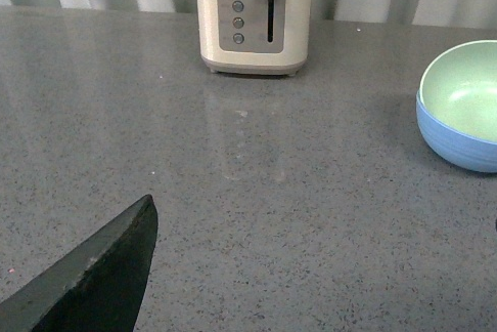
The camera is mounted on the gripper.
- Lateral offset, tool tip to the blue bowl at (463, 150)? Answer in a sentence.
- The horizontal offset in the image from the tool tip to the blue bowl at (463, 150) is 0.15 meters to the right.
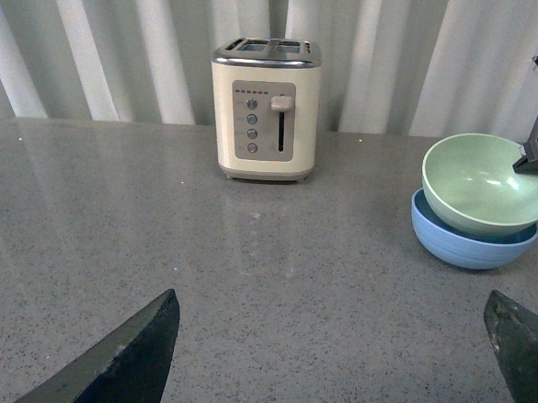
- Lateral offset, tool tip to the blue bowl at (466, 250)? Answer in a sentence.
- The horizontal offset in the image from the tool tip to the blue bowl at (466, 250) is 0.16 meters to the right.
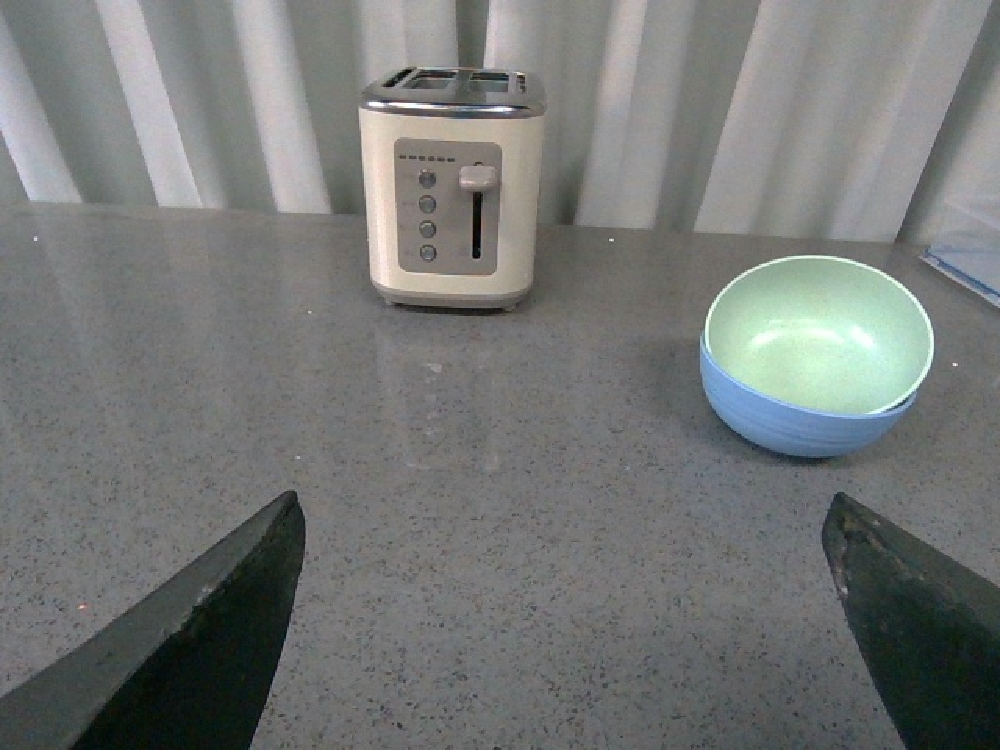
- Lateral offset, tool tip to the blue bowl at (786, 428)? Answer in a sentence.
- The horizontal offset in the image from the tool tip to the blue bowl at (786, 428) is 0.16 meters to the right.
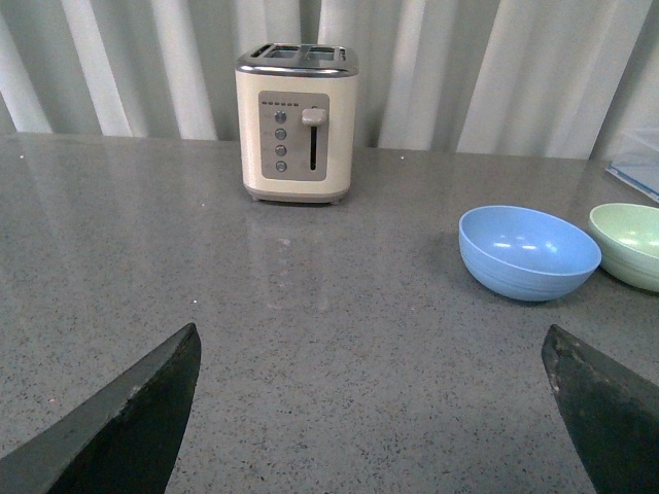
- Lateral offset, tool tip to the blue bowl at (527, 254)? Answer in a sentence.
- The horizontal offset in the image from the tool tip to the blue bowl at (527, 254) is 0.21 meters to the right.
